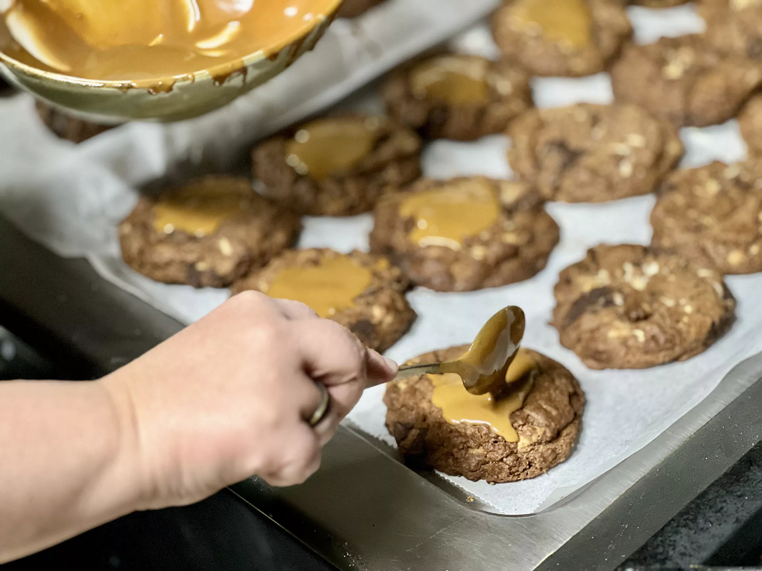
I'm curious how wide the metal spoon at (482,355) is.
(1) 8 millimetres
(2) 14 millimetres
(3) 24 millimetres
(4) 5 millimetres
(3)

Estimate depth: the chocolate cookie at (502,435).
(1) 1046 millimetres
(2) 3795 millimetres
(3) 549 millimetres
(4) 1993 millimetres
(3)

What is the real-world size of the chocolate cookie at (502,435) at its longest?
(1) 88 millimetres
(2) 395 millimetres
(3) 42 millimetres
(4) 187 millimetres
(1)

